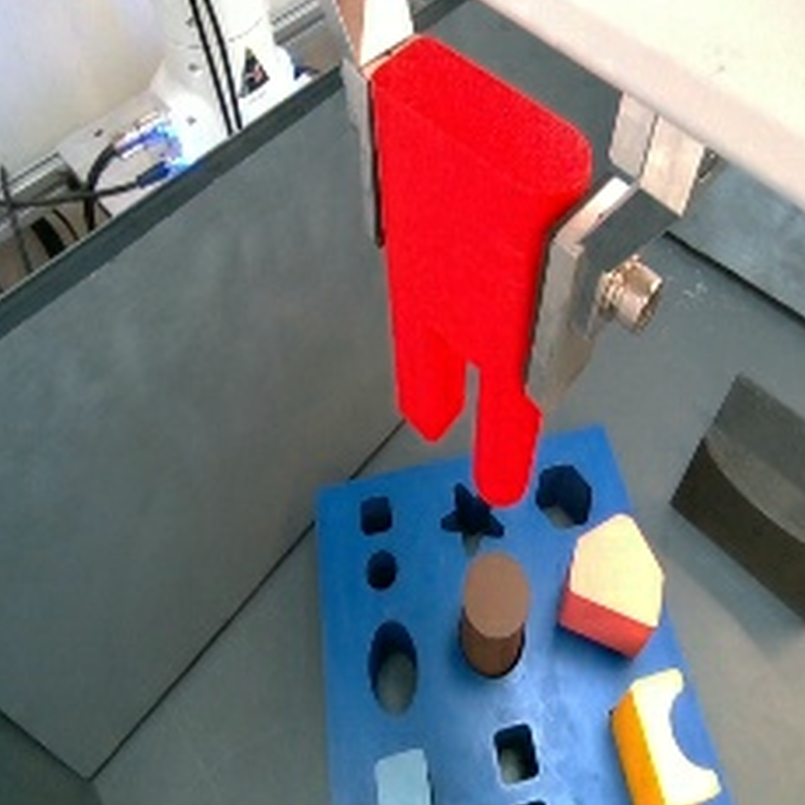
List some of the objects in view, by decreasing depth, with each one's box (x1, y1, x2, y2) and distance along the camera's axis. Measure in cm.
red pentagonal block: [560, 514, 665, 658], 32.1 cm
brown cylinder: [458, 553, 528, 679], 32.1 cm

